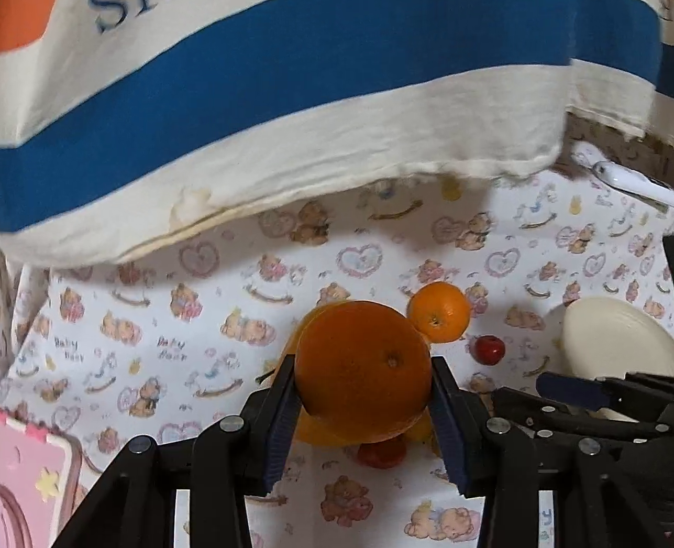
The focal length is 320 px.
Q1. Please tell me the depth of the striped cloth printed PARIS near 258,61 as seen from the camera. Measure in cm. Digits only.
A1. 12.8

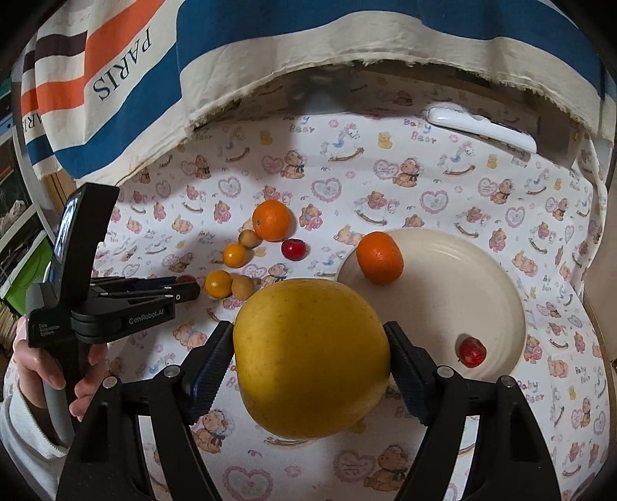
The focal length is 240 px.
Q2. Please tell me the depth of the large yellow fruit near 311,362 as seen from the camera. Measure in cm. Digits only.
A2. 7.7

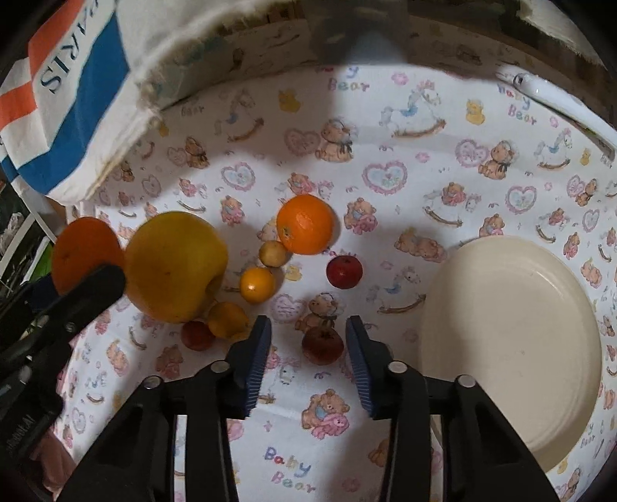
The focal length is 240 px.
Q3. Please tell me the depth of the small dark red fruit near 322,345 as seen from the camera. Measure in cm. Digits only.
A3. 13.8

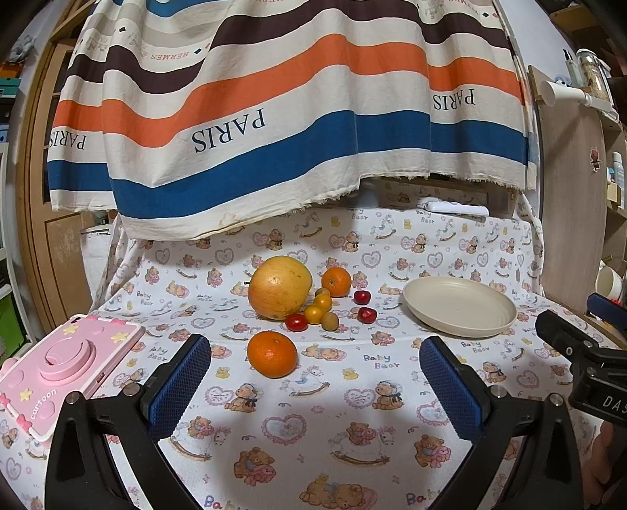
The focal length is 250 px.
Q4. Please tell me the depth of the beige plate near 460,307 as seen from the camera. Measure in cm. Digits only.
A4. 34.6

